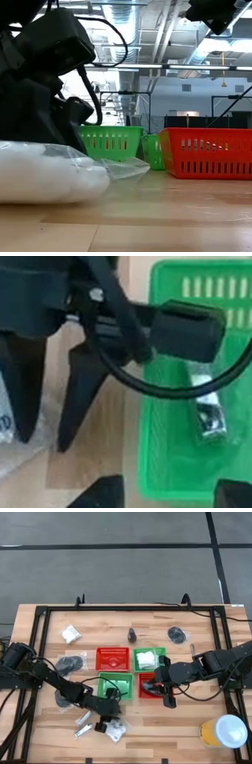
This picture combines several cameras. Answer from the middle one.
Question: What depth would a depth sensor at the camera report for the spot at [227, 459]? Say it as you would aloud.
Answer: Thirty-three centimetres.

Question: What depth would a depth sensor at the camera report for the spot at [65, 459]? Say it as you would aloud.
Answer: Thirty-four centimetres.

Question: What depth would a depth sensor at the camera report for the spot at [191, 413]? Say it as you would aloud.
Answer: Thirty-four centimetres.

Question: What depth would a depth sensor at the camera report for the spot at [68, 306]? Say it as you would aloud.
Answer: Twenty-five centimetres.

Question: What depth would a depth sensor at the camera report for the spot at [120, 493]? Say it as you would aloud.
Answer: Ten centimetres.

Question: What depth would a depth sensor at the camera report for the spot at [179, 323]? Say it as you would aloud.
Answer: Twenty-seven centimetres.

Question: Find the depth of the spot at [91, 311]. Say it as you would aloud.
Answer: Twenty-seven centimetres.

